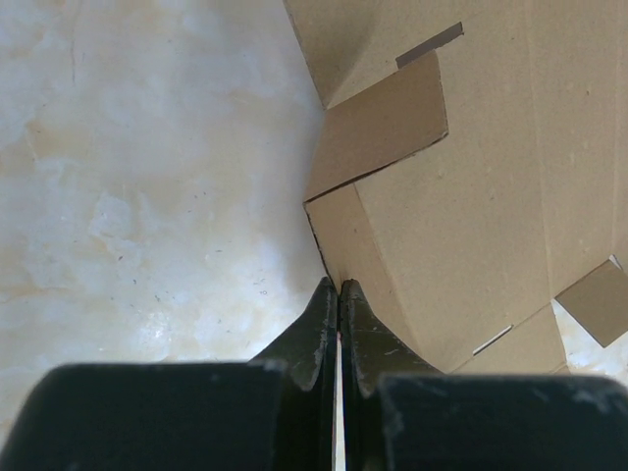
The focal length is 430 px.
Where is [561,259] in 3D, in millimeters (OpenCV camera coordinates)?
(143, 14, 235)

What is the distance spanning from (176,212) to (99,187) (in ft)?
0.09

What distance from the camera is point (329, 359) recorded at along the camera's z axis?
0.08m

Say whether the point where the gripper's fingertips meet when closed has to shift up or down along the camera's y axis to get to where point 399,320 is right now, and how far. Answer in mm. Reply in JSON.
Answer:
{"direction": "down", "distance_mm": 23}

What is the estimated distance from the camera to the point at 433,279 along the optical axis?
20.6 cm

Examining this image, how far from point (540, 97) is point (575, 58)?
25mm

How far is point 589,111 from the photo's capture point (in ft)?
0.66

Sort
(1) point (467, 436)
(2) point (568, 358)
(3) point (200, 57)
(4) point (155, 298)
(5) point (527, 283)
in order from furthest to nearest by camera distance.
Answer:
(2) point (568, 358) > (5) point (527, 283) > (4) point (155, 298) > (3) point (200, 57) > (1) point (467, 436)

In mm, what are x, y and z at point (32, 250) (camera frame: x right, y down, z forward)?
(-104, 6, 162)

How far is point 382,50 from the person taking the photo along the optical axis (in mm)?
164

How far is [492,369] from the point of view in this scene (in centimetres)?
25.0

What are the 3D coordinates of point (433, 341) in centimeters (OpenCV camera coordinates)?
(6.4, 5.7, 22.4)

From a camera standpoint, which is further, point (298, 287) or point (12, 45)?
point (298, 287)

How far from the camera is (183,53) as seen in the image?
157 mm

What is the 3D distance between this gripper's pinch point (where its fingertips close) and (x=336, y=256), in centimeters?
1.2

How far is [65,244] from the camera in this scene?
0.16 m

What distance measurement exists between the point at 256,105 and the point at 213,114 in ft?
0.06

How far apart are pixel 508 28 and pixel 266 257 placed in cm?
14.2

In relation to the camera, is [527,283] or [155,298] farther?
[527,283]

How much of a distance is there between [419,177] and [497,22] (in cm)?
7.1

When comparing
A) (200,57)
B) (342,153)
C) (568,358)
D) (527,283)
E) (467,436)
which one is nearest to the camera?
(467,436)

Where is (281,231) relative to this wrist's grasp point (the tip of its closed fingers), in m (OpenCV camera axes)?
(-0.024, -0.021, 0.039)

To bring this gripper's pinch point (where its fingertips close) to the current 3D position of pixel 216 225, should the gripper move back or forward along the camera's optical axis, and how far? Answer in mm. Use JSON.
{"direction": "forward", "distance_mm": 30}

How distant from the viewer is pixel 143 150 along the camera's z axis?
6.40 inches

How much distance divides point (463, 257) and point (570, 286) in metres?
0.09

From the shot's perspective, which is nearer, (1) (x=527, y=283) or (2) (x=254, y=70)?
(2) (x=254, y=70)

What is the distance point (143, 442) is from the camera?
0.101ft
